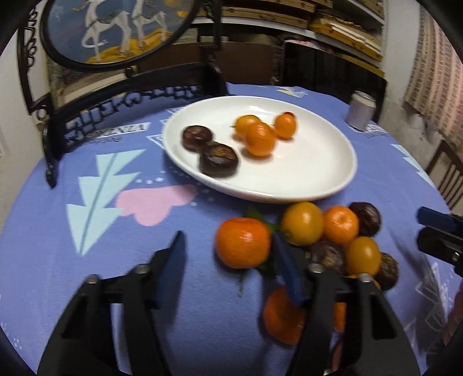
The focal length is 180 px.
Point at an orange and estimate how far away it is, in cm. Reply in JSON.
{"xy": [242, 239], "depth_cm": 11.0}
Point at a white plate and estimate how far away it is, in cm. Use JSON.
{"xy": [312, 166], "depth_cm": 21.0}
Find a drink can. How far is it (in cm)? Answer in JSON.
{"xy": [362, 108], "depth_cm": 29.4}
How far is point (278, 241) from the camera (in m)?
0.10
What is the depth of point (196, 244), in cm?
14.1
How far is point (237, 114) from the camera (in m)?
0.29
